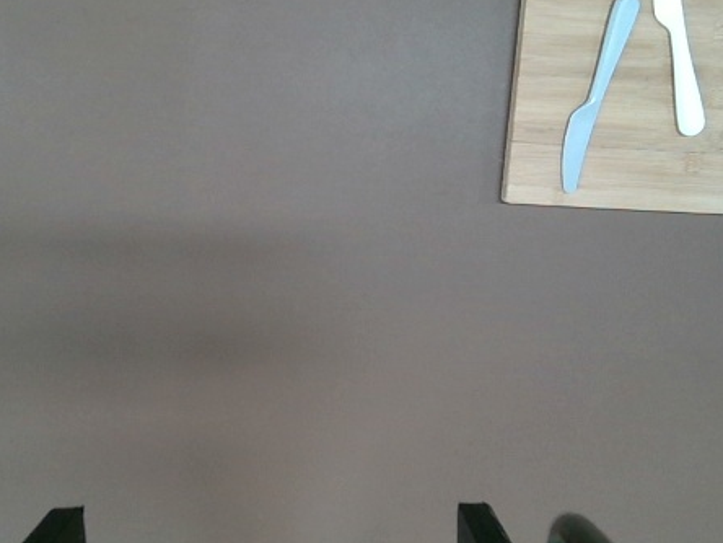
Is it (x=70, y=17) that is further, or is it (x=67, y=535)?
(x=70, y=17)

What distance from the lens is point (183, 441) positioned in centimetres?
63.2

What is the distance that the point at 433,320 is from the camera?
2.044ft

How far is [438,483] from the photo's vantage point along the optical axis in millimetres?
658

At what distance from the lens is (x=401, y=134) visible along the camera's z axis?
587 millimetres

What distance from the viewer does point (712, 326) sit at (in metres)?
0.640

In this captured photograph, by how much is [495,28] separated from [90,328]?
47.4cm

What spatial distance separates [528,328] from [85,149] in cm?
45.7

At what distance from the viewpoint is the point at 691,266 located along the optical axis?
0.627 m

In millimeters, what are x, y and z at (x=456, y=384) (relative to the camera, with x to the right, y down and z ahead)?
(94, 113, 637)

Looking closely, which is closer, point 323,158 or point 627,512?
point 323,158

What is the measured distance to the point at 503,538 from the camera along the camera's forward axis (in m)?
0.131

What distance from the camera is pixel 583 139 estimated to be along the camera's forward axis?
58.6 centimetres

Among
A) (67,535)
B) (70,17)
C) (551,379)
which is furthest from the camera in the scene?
(551,379)

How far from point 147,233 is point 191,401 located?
17.5 centimetres

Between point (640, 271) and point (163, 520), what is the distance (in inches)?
21.51

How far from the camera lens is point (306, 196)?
1.944ft

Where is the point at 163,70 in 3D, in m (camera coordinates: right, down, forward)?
(-0.180, -0.182, 0.562)

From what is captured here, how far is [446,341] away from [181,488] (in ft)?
1.033

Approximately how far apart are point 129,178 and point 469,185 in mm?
319

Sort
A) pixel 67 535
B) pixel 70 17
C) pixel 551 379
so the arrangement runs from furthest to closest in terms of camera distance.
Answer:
pixel 551 379 → pixel 70 17 → pixel 67 535

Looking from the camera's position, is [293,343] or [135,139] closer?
[135,139]

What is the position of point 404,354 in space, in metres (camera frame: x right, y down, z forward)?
(0.042, 0.082, 0.628)
